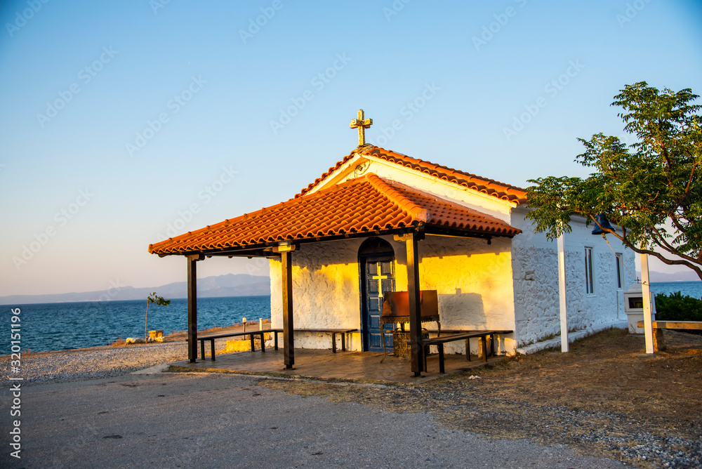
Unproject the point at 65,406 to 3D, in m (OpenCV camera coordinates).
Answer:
(-4.29, 2.58, 7.91)

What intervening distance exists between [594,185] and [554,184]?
2.19 ft

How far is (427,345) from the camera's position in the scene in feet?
33.2

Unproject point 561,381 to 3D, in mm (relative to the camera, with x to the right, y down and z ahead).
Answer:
(3258, 2279, 8148)

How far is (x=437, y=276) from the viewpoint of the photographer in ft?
37.6

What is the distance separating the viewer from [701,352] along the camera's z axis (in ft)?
32.6

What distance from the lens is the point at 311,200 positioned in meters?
12.5

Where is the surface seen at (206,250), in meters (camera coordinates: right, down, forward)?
(-3.16, 0.36, 11.52)

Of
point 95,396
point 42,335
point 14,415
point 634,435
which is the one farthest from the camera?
point 42,335

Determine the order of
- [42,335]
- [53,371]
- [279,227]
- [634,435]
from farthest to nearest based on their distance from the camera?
[42,335] → [53,371] → [279,227] → [634,435]

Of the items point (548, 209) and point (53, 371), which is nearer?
point (548, 209)

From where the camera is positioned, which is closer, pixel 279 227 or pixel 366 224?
pixel 366 224

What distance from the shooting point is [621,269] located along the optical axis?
1602 cm

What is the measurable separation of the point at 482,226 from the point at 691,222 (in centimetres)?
318

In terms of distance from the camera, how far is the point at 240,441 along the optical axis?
5.52 m

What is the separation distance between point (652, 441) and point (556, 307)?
7474mm

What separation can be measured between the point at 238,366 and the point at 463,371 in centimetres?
474

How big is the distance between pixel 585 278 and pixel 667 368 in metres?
5.24

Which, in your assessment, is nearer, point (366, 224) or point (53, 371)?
point (366, 224)

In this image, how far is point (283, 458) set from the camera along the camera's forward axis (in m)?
4.92

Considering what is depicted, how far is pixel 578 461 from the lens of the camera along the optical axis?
4555 mm

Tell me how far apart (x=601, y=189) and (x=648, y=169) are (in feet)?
2.32

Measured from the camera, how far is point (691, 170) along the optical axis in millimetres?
7406
